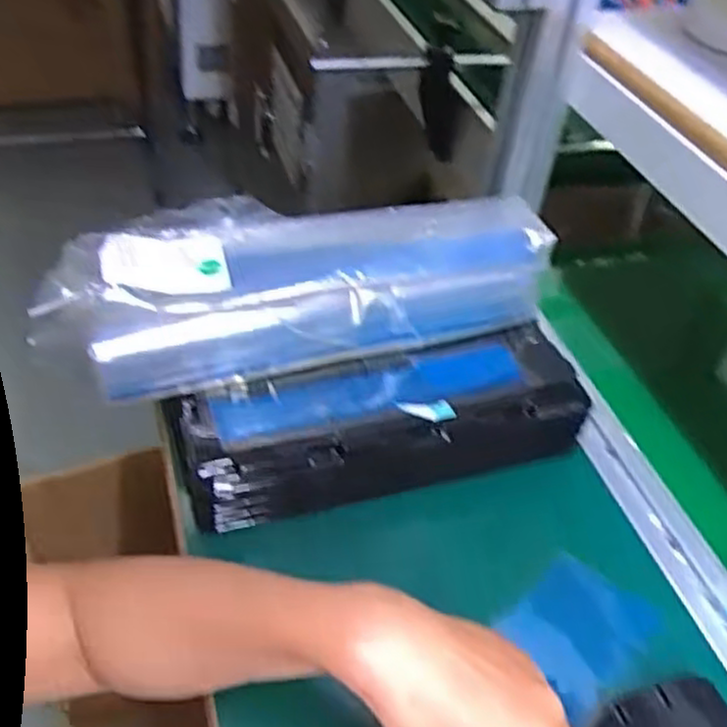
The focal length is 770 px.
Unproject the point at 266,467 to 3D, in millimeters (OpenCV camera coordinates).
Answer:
(-61, 65, 480)

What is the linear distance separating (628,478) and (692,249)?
0.347 m

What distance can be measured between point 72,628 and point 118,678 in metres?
0.037

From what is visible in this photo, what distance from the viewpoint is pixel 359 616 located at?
1.122ft

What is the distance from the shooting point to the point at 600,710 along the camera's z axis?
0.418 m

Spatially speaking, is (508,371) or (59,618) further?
(508,371)

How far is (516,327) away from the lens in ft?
1.871

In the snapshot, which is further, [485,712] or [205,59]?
[205,59]

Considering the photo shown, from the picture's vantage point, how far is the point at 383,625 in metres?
0.340

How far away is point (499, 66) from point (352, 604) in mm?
623

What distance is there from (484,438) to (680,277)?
16.48 inches

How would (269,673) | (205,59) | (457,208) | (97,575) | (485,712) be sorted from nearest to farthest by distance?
(485,712) < (269,673) < (97,575) < (457,208) < (205,59)

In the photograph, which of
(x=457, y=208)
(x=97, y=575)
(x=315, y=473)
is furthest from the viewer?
(x=457, y=208)

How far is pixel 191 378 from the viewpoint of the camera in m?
0.493

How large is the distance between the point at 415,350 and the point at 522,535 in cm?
14.8

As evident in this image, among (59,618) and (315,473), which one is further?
(315,473)

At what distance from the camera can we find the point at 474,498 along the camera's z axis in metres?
0.537

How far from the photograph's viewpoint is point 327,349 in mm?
521

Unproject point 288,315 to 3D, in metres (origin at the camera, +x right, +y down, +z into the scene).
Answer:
(-0.048, -0.031, 0.495)

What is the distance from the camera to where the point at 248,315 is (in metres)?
0.486

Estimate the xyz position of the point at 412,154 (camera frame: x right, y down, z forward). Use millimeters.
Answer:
(71, -300, 1099)

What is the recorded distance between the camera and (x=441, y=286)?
0.524 meters

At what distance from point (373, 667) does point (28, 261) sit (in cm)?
162.6
